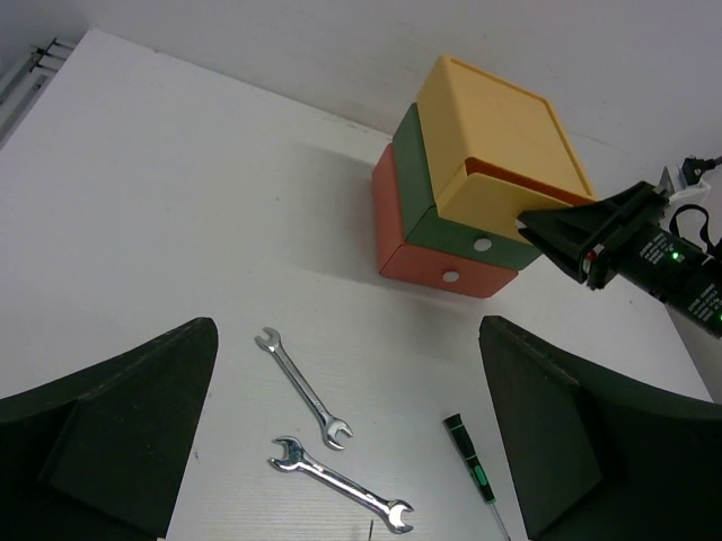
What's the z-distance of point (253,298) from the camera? ~49.5 cm.
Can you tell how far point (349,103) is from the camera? ~76.5 cm.
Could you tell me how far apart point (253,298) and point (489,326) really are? ~39.1 cm.
